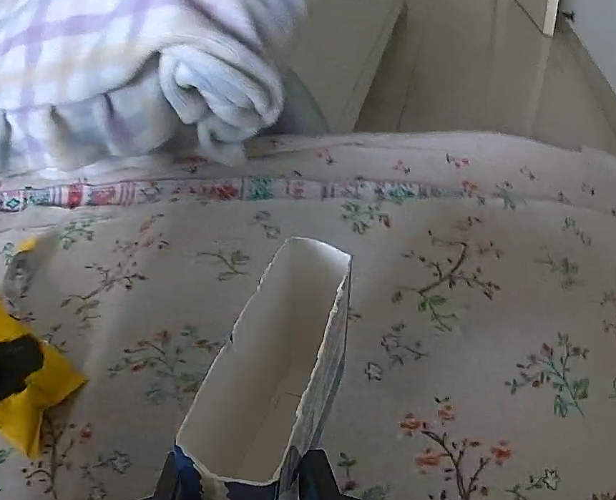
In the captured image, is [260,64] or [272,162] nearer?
[260,64]

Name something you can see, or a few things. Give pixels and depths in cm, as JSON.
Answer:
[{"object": "torn blue-and-white carton", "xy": [273, 379], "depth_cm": 11.6}]

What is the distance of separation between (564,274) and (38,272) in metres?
0.34

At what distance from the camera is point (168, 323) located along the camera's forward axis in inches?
8.70

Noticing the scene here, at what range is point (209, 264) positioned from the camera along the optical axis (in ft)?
0.82

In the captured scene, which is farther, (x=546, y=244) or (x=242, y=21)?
(x=546, y=244)

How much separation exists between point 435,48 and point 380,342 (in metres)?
1.36

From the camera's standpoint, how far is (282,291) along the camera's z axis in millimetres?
126

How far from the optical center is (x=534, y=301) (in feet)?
0.73

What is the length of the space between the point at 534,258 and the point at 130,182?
277 mm

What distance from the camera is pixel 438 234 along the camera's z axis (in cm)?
25.6

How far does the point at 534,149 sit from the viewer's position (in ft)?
1.01

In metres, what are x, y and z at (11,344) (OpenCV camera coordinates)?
(-0.111, 0.030, 0.135)

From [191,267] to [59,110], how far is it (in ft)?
0.48

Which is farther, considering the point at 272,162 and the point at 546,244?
the point at 272,162

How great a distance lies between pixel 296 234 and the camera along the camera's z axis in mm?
262

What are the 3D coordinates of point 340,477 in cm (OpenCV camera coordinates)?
(1.6, 9.4, 16.7)

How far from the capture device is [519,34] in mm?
1498
